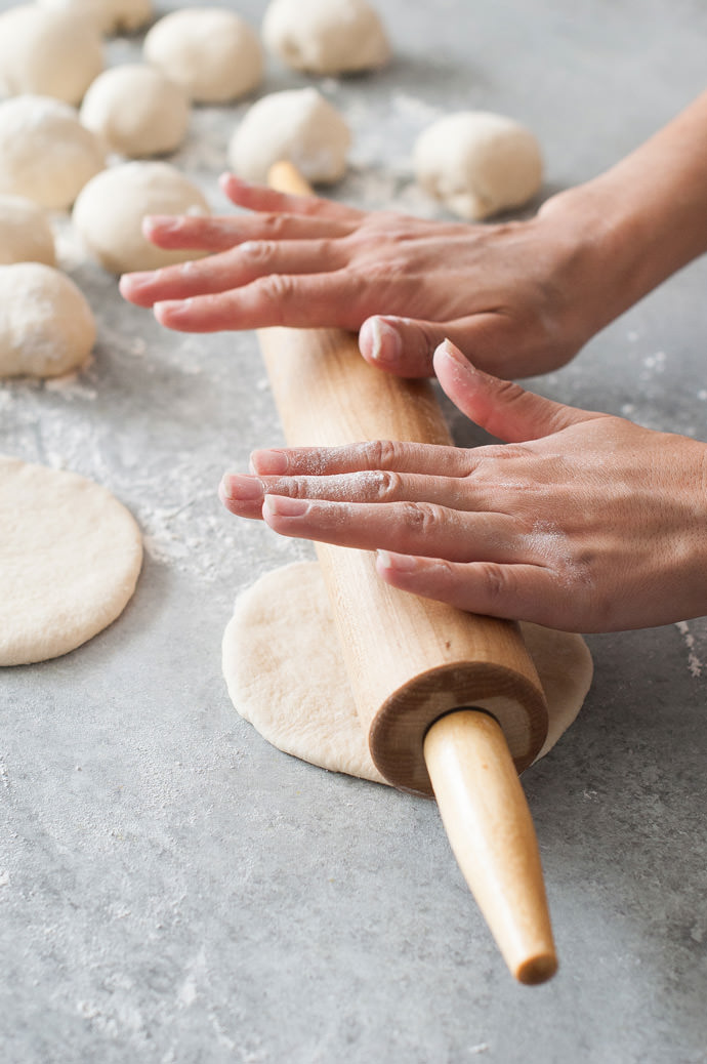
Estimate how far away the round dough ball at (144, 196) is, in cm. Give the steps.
Edges: (72, 211), (209, 211)
Actual span ≈ 31.4 cm
Span in pixels = 209 − 72 = 137 px
Focal length ≈ 910 px
Depth = focal length × actual span / span in pixels = 910 × 31.4 / 137 = 208.6 cm
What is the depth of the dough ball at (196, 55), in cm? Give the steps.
Edges: (143, 55), (263, 55)
Actual span ≈ 35.2 cm
Span in pixels = 263 − 143 = 120 px
Depth = focal length × actual span / span in pixels = 910 × 35.2 / 120 = 266.9 cm
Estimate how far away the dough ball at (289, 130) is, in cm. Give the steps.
Edges: (229, 144), (351, 144)
Actual span ≈ 31.8 cm
Span in pixels = 351 − 229 = 122 px
Depth = focal length × actual span / span in pixels = 910 × 31.8 / 122 = 237.2 cm
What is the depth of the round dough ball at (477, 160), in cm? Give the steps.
Edges: (413, 166), (542, 166)
Actual span ≈ 33.2 cm
Span in pixels = 542 − 413 = 129 px
Depth = focal length × actual span / span in pixels = 910 × 33.2 / 129 = 234.2 cm
